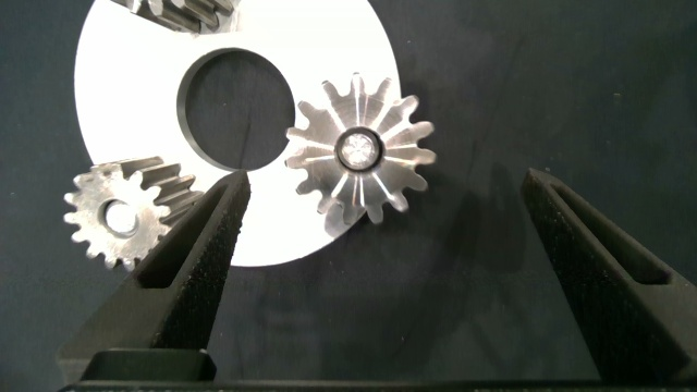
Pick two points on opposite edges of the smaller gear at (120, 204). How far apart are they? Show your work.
Actual span ≈ 4.0 cm
Edges: (87, 241), (161, 161)
Span in pixels = √((161 - 87)² + (241 - 161)²) = 109 px
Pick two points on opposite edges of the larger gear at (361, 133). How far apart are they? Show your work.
Actual span ≈ 4.3 cm
Edges: (361, 77), (361, 215)
Span in pixels = 215 - 77 = 138 px
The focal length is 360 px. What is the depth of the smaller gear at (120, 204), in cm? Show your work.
Distance from the camera = focal length × actual span / span in pixels = 360 × 4.0 / 109 = 13.2 cm
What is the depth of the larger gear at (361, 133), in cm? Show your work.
Distance from the camera = focal length × actual span / span in pixels = 360 × 4.3 / 138 = 11.2 cm
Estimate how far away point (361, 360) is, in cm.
17.7
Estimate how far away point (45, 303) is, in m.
0.181
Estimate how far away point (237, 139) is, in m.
0.154
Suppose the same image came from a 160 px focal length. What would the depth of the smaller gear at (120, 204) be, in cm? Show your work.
Distance from the camera = focal length × actual span / span in pixels = 160 × 4.0 / 109 = 5.9 cm
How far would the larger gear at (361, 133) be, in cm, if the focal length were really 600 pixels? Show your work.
Distance from the camera = focal length × actual span / span in pixels = 600 × 4.3 / 138 = 18.7 cm
